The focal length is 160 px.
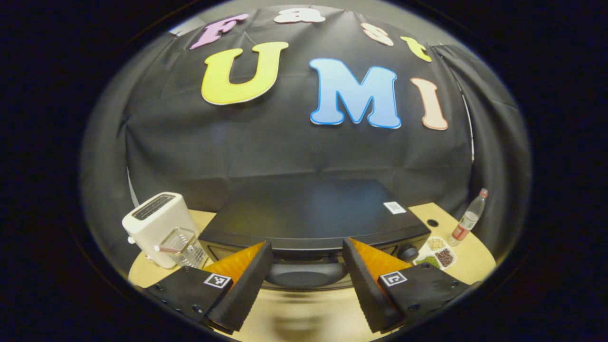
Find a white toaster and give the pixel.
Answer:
[156, 225]

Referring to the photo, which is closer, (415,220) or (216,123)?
(415,220)

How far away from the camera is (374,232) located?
0.562 ft

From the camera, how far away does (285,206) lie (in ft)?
0.839

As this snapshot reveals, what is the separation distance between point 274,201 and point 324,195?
99 millimetres

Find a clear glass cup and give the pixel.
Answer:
[184, 247]

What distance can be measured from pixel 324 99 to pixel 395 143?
1.081ft

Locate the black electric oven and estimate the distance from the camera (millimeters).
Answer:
(313,213), 231 millimeters

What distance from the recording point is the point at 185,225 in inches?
12.52

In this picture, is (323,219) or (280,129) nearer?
(323,219)

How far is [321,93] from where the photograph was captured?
0.443 meters

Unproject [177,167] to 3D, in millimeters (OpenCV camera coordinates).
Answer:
(-508, -28, 449)

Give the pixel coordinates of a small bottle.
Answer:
(468, 221)

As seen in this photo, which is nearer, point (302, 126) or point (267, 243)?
point (267, 243)

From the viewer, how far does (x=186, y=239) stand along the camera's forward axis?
0.276 meters

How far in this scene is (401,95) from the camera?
44.7 centimetres

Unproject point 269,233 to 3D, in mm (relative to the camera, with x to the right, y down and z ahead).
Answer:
(-46, 89, 180)

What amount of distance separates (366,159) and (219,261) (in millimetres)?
547

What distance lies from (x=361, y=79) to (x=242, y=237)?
62.8 centimetres

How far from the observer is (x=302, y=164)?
0.515 meters

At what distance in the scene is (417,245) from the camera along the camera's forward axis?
162 mm
